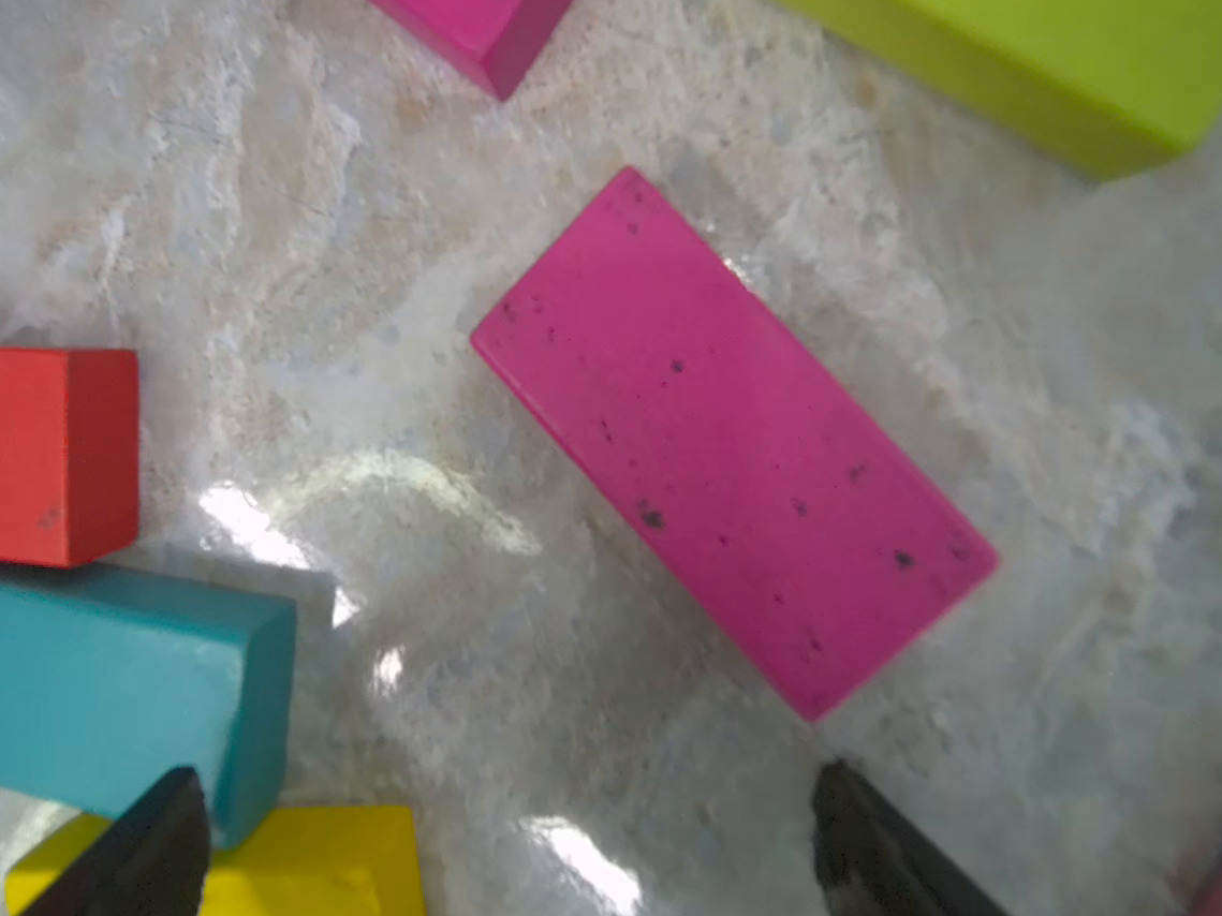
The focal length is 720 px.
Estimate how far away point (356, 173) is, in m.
0.109
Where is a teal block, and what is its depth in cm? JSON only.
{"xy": [69, 681], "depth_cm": 10.5}
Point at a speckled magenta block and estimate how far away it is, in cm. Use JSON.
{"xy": [820, 547], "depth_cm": 8.6}
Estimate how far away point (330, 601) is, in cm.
11.3
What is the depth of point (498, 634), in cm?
10.9
